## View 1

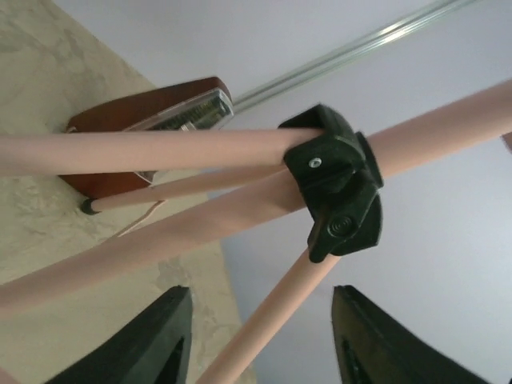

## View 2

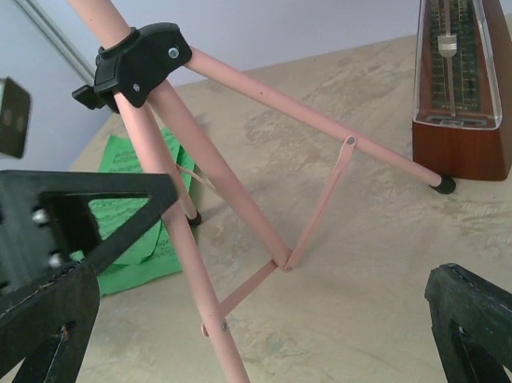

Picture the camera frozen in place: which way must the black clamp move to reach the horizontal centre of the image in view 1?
Left.
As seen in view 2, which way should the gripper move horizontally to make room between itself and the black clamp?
Right.
